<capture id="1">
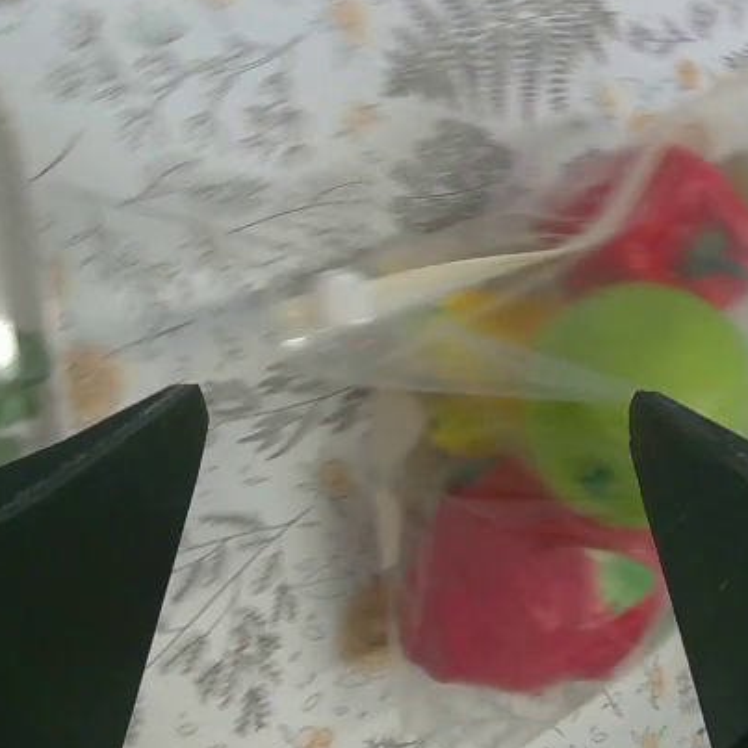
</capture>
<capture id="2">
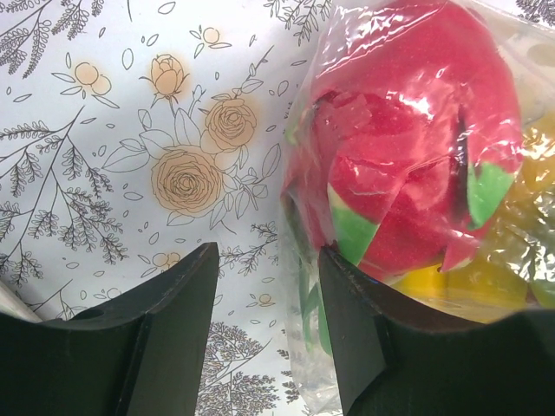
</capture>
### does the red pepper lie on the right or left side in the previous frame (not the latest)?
right

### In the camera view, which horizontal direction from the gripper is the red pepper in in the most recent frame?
right

